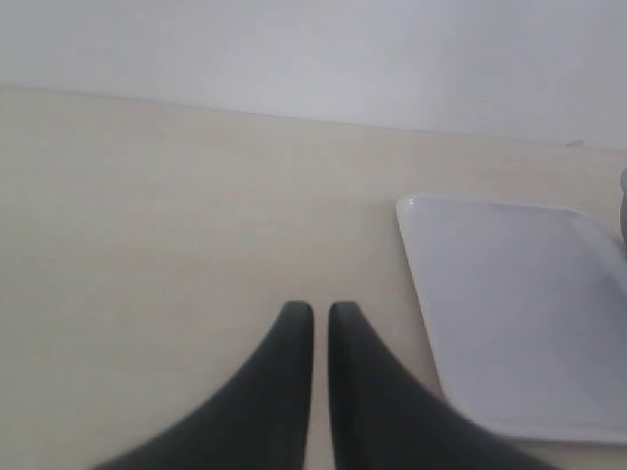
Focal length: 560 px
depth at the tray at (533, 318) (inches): 16.0
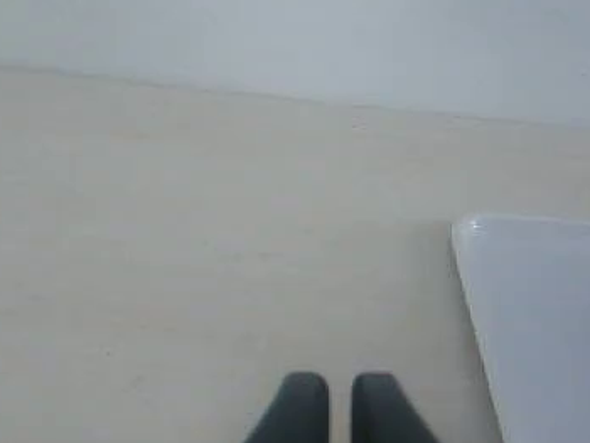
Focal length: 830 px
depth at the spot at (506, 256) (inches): 19.3
